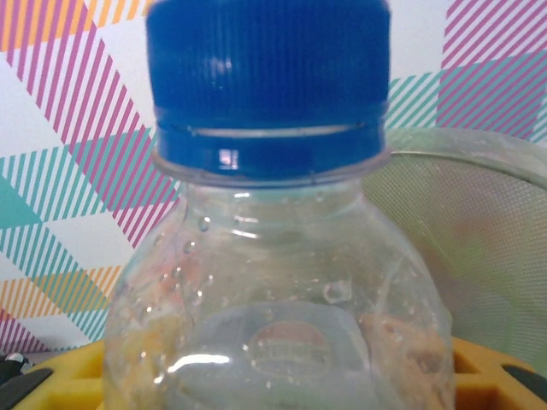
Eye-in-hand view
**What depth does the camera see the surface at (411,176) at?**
0.31 m or so.

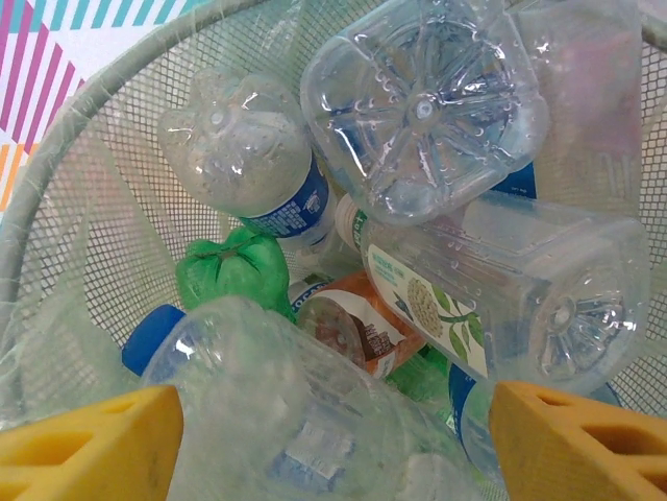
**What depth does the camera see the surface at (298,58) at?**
0.21 m or so.

